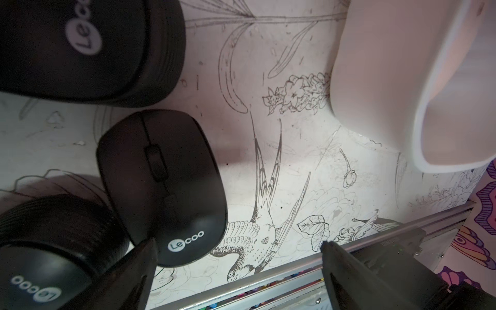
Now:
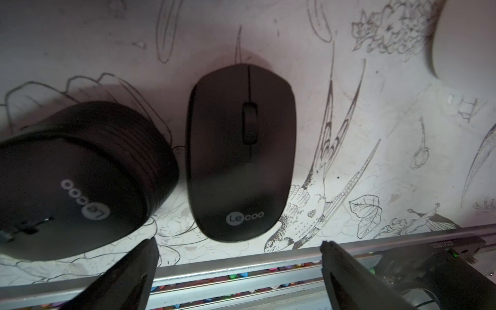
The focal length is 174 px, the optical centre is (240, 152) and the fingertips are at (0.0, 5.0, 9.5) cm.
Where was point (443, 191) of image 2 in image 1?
[378, 199]
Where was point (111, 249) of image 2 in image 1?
out of view
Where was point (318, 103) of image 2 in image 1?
[248, 156]
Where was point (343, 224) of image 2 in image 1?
[297, 243]
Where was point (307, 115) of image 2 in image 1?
[241, 167]
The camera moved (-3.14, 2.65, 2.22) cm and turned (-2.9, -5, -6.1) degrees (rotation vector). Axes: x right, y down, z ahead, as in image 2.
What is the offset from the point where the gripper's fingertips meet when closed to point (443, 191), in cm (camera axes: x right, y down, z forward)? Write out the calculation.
In image 1: (378, 199)
Lens distortion: small
Corrected for the turn = (378, 199) rotated by (2.9, 5, 6.1) degrees = (396, 209)
Disparity in x = 396 - 443 = -47 px
Pixels from centre = 396 - 240 = 156 px
Depth = (focal length * move right - pixels from centre * move ahead) / disparity = (174 * (-3.14) - 156 * 2.22) / (-47) = (-546.36 - 346.32) / (-47) = -892.68 / (-47) = 19.0 cm
Right of the camera ≈ 22.3 cm
Down from the camera ≈ 4.0 cm
Offset = (right, down, depth) - fingertips = (22.3, 4.0, 19.0) - (0.0, 5.0, 9.5) = (22.3, -1.0, 9.5) cm
Would the fingertips close on that exact spot? no
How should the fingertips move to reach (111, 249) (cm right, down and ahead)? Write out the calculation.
In image 1: out of view, so can't triangulate
Estimated depth ≈ 11.8 cm
Right of the camera ≈ -8.7 cm
Down from the camera ≈ 6.2 cm
Offset = (right, down, depth) - fingertips = (-8.7, 6.2, 11.8) - (0.0, 5.0, 9.5) = (-8.7, 1.2, 2.3) cm
Would the fingertips close on that exact spot? no
